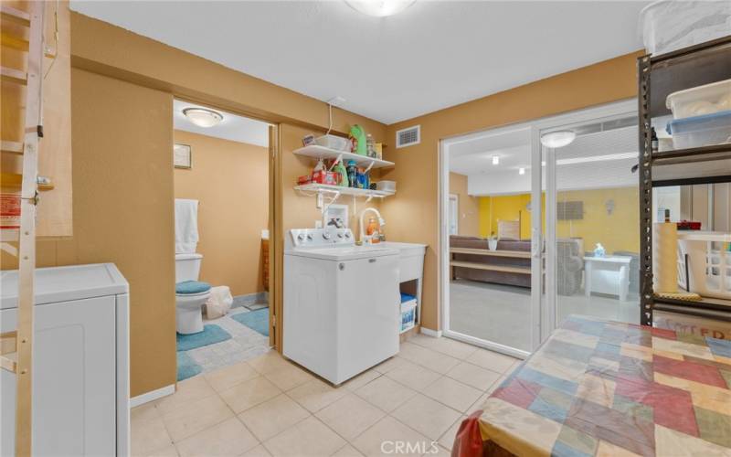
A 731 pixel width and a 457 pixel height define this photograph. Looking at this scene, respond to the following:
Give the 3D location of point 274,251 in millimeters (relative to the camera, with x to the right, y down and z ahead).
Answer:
(-818, 210, 2650)

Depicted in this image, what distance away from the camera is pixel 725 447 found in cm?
45

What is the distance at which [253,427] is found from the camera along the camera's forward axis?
67.1 inches

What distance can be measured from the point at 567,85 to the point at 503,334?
233cm

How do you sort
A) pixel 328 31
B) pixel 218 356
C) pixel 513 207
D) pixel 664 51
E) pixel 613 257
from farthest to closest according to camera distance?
1. pixel 513 207
2. pixel 218 356
3. pixel 613 257
4. pixel 328 31
5. pixel 664 51

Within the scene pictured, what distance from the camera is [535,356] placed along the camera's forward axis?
0.76 m

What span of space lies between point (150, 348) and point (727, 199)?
3254 millimetres

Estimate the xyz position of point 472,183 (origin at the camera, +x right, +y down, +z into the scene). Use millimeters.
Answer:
(2963, -1248, 8133)

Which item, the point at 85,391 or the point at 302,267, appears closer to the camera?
the point at 85,391

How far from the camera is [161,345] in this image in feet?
6.53

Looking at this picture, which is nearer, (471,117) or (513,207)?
(471,117)

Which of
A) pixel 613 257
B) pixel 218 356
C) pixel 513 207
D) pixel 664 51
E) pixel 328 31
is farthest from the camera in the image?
pixel 513 207

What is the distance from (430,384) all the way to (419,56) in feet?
7.58

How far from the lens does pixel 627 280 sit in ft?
6.78

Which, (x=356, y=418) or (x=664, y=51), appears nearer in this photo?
(x=664, y=51)

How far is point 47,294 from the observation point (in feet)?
3.28

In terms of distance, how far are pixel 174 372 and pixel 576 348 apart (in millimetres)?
2355

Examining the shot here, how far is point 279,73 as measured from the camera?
2.24 meters

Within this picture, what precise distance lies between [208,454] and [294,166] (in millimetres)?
2091

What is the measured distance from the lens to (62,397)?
1015 mm

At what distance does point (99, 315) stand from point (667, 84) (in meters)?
2.38

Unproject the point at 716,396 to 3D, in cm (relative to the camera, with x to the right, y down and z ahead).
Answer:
(70, 33, 59)

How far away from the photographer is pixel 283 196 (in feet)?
8.50
